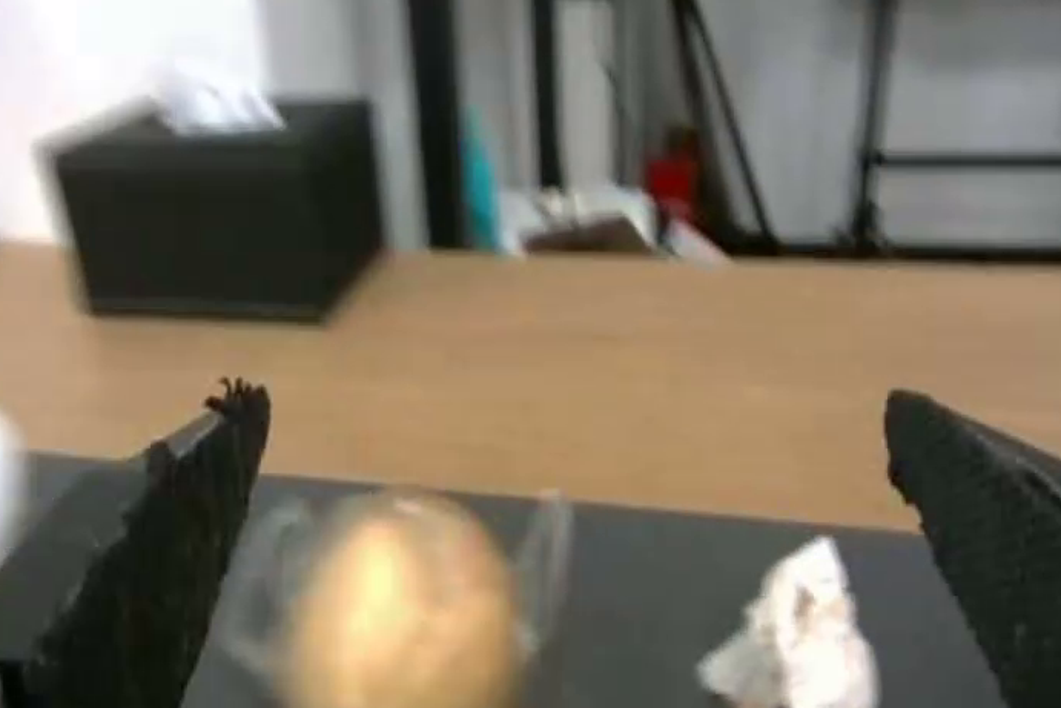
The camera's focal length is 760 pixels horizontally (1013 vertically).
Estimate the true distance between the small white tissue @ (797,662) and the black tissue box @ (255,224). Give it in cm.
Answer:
41.0 centimeters.
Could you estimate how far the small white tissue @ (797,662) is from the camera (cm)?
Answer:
22.9 centimeters.
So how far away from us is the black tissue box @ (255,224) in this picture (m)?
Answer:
0.506 meters.
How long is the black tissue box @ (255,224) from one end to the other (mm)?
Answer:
220 millimeters.
